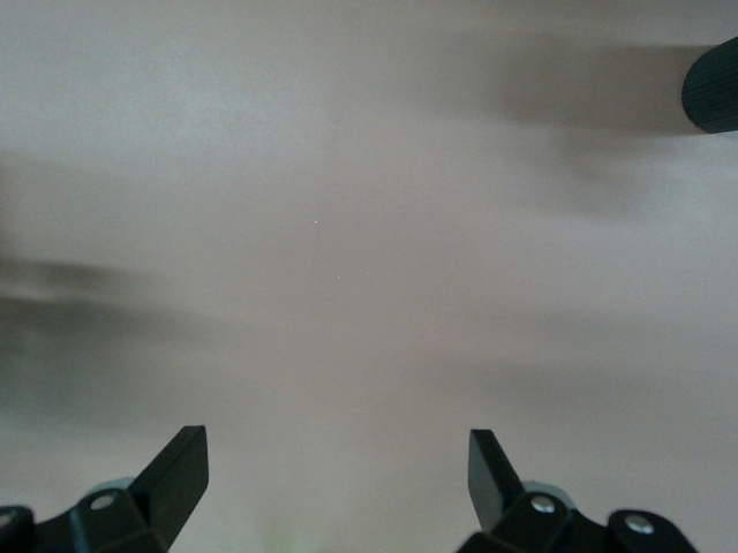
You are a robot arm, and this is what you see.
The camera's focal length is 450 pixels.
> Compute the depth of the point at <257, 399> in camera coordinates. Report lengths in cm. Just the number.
61.1
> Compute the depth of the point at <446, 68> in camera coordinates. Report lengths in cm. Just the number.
51.8
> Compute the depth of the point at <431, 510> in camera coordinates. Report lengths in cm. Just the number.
63.4
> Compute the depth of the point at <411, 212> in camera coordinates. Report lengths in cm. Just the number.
55.2
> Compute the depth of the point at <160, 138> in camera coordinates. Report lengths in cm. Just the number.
54.7
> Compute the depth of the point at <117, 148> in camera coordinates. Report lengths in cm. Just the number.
55.2
